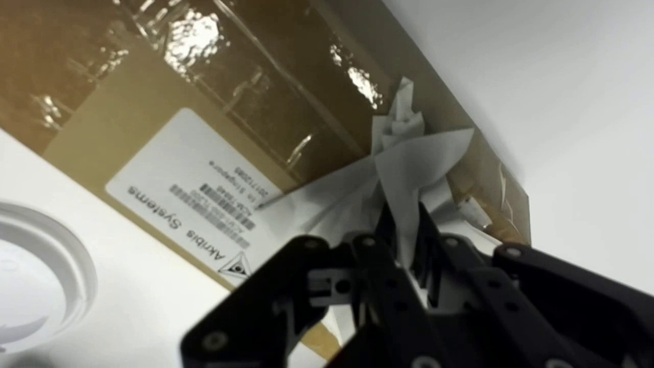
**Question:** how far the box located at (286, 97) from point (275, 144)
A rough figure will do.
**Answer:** 2cm

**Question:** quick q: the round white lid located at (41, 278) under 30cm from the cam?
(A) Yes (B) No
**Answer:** A

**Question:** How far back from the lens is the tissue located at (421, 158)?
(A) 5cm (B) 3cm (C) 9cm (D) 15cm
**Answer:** D

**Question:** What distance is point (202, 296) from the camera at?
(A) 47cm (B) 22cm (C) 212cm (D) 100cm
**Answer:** B

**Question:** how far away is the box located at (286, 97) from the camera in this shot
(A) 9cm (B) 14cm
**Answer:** B

